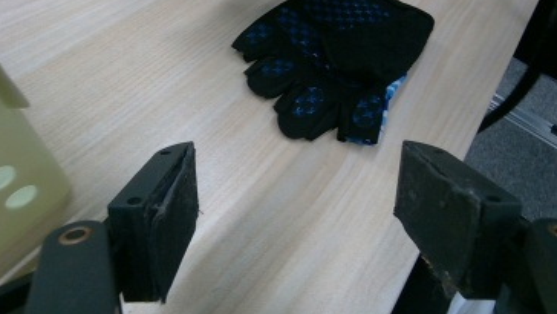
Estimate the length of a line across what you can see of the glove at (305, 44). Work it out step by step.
Real size: about 8.4 cm
Opposite edges: (257, 21), (395, 88)
Size in pixels = sqrt((395 - 257)^2 + (88 - 21)^2) = 153 px
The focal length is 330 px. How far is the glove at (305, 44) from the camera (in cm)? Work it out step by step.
Distance from the camera = focal length * real size / size in pixels = 330 * 8.4 / 153 = 18.1 cm
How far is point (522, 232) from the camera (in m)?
0.064
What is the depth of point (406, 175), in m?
0.090
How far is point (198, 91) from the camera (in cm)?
16.7
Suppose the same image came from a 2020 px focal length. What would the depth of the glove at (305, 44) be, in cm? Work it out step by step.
Distance from the camera = focal length * real size / size in pixels = 2020 * 8.4 / 153 = 110.9 cm
